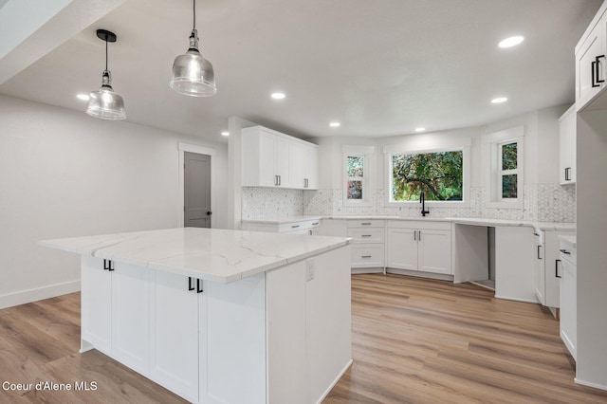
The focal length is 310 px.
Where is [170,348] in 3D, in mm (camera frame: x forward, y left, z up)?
(1773, 772, -849)

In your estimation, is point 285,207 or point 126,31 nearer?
point 126,31

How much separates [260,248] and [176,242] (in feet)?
2.17

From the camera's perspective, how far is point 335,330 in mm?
1980

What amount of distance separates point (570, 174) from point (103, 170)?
5.71m

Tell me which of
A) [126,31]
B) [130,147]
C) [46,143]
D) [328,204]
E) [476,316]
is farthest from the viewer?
[328,204]

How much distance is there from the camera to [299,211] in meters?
5.71

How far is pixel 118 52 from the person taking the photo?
237 centimetres

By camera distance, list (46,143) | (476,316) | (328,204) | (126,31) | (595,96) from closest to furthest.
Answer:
(595,96), (126,31), (476,316), (46,143), (328,204)

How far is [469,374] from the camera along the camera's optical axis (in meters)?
2.05

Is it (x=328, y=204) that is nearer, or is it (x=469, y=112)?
(x=469, y=112)

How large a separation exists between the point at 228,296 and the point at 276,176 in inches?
119

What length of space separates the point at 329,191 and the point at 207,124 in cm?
232

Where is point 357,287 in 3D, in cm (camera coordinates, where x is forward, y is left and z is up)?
(408, -71, -114)

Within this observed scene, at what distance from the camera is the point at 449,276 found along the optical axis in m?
4.45

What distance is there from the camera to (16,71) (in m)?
2.23

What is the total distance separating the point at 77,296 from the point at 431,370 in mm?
4039

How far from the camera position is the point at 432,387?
6.26 feet

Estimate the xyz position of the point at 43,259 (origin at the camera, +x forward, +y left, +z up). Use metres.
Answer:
(3.68, 3.13, -0.69)

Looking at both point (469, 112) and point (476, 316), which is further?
point (469, 112)

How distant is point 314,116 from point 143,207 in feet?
9.65

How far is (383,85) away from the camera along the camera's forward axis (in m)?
3.06

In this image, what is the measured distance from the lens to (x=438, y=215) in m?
5.03
